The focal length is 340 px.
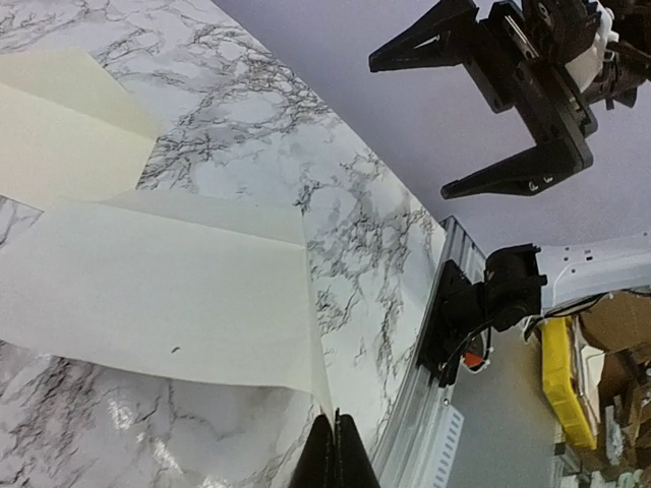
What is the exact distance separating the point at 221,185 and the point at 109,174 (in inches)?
4.31

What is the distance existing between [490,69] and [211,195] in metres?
0.259

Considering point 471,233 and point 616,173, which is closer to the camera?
point 616,173

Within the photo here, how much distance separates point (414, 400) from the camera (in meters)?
0.356

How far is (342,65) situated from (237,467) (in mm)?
559

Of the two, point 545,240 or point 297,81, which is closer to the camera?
point 297,81

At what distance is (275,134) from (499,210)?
41.4 centimetres

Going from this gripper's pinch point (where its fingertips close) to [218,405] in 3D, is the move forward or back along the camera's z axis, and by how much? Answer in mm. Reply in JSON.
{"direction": "forward", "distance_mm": 139}

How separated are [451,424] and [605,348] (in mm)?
2404

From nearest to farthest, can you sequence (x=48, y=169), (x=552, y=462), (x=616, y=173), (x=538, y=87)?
1. (x=538, y=87)
2. (x=48, y=169)
3. (x=616, y=173)
4. (x=552, y=462)

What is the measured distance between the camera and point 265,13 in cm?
49.4

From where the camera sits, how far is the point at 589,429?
0.560 meters

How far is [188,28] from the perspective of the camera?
0.386 meters

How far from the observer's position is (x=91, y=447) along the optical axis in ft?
0.530

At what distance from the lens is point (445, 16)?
0.550ft

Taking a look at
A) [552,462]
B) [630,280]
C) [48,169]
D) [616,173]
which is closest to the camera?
[48,169]

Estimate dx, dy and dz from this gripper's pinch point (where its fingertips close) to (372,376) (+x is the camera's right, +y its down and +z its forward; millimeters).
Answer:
(41, 76, 242)

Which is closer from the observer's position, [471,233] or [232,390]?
[232,390]

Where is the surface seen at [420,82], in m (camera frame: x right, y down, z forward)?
(0.139, -0.263, 0.483)

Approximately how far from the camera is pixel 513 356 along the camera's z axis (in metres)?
0.546

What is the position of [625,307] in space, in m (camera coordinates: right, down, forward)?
(1.917, 0.371, 1.659)

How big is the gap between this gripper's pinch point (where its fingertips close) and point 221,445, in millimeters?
176

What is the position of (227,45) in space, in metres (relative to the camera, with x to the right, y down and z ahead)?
(-0.151, -0.297, 0.420)

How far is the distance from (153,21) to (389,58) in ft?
1.215

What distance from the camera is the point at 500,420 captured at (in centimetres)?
44.8

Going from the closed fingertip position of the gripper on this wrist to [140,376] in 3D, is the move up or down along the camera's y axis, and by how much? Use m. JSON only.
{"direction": "down", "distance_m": 0.036}

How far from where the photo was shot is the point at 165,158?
0.290 m
